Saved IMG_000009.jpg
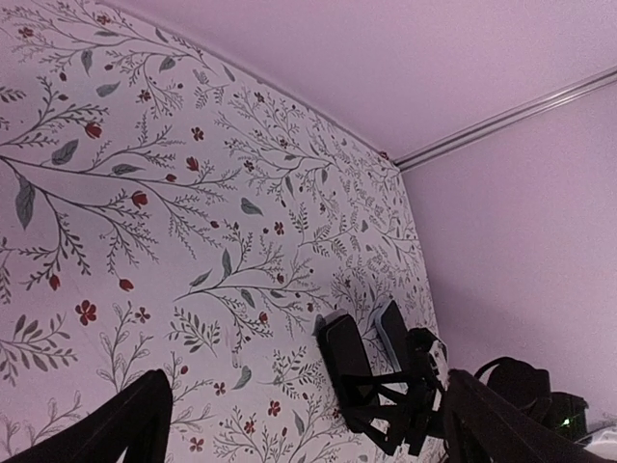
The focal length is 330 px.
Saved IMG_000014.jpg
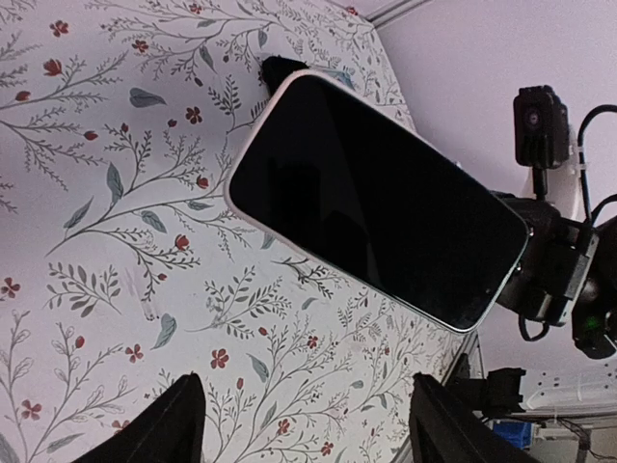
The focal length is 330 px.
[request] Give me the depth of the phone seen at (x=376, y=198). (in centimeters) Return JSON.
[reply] {"answer_cm": 14.3}
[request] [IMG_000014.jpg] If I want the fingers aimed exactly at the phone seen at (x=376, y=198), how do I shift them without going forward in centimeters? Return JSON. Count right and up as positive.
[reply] {"right_cm": 3.1, "up_cm": 3.7}
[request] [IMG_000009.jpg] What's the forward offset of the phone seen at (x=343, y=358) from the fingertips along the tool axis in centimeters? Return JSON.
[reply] {"answer_cm": 21.4}
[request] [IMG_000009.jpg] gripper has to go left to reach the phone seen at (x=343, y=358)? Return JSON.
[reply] {"answer": false}
